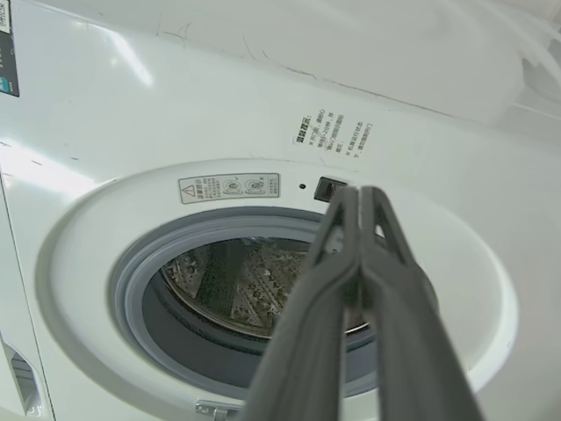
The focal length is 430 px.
> How much more distant from the viewpoint is the surface at (x=176, y=398) than the surface at (x=454, y=79)?
290 millimetres
> Please tell me the depth of the surface at (x=327, y=134) as seen from the camera.
295 millimetres
> What's the z-distance of the surface at (x=170, y=172) from the camera?
359 millimetres
> Between the surface at (x=479, y=148) and the surface at (x=327, y=134), what's the distance?
108 millimetres
> Taking depth into account, what's the distance between the surface at (x=454, y=79) and the surface at (x=256, y=43)?
164 millimetres
